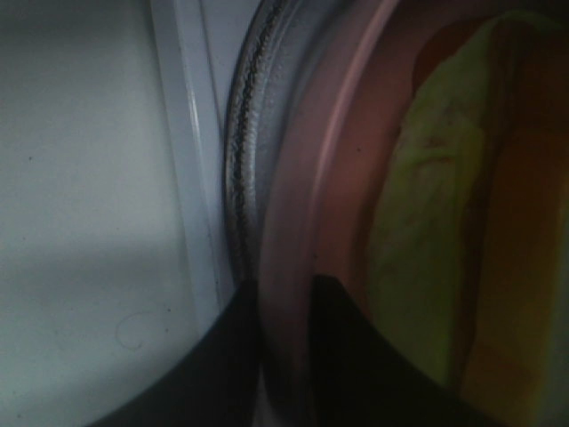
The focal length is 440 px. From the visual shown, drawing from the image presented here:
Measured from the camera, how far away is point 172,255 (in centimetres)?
18.1

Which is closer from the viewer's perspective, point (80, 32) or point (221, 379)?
point (221, 379)

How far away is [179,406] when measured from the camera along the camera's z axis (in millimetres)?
64

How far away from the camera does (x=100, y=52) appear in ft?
0.557

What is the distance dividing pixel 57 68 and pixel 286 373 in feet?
0.449

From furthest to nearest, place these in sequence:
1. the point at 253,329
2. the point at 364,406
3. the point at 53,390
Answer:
the point at 53,390
the point at 253,329
the point at 364,406

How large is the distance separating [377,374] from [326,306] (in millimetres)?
26

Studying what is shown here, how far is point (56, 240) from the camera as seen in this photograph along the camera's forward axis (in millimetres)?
162

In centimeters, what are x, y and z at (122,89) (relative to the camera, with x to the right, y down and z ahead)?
(-6.3, -4.1, 17.3)

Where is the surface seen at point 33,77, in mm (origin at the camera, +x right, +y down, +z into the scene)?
(-90, -42, 160)

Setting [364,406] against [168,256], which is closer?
[364,406]

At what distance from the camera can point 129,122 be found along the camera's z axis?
0.572 feet

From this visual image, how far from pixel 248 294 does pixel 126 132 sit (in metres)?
0.099

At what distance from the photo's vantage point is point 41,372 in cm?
15.9

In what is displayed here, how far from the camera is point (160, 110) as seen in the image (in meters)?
0.179

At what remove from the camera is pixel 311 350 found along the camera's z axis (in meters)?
0.100
